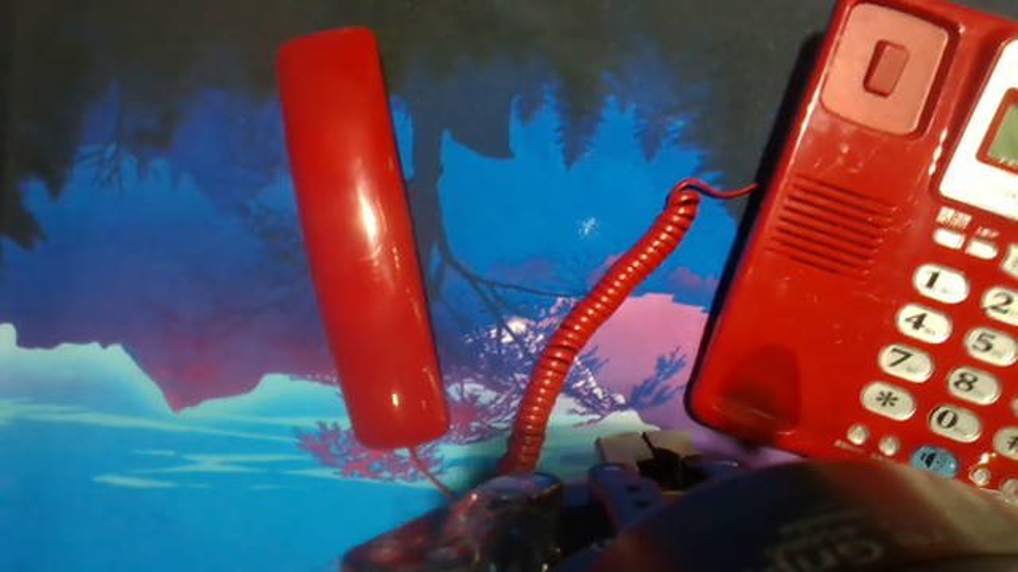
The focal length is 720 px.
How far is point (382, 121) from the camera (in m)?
0.325
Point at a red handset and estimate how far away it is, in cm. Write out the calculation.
Location: (338, 119)
Edge pixels: (305, 250), (411, 230)
Span in the image = √((411 - 305)² + (250 - 230)²) = 108 px
Real span ≈ 4.8 cm
Depth = focal length · real span / span in the image = 720 · 4.8 / 108 = 32.0 cm
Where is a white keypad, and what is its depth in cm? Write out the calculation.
Location: (956, 423)
Edge pixels: (931, 415), (980, 431)
Span in the image = √((980 - 931)² + (431 - 415)²) = 52 px
Real span ≈ 2.2 cm
Depth = focal length · real span / span in the image = 720 · 2.2 / 52 = 30.5 cm
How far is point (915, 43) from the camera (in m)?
0.306
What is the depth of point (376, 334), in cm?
32.1
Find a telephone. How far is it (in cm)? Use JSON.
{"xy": [856, 363], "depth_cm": 31.7}
